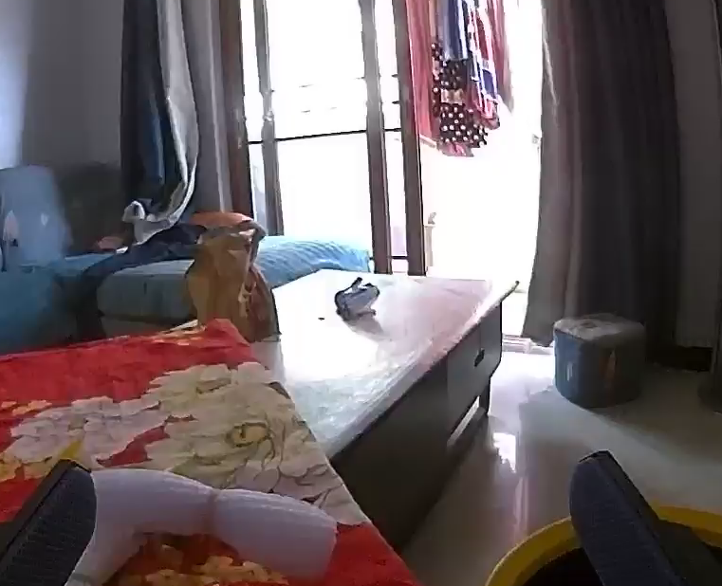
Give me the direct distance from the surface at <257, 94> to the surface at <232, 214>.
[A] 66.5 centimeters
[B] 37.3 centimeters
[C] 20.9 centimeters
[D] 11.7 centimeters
[A]

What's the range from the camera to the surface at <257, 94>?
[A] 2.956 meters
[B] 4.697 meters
[A]

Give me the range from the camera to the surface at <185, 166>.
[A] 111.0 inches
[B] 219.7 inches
[A]

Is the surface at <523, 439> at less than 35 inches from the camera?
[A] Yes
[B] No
[B]

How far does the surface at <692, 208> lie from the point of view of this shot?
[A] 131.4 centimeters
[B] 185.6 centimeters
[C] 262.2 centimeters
[B]

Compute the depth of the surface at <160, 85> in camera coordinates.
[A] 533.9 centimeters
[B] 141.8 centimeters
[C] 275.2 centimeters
[C]

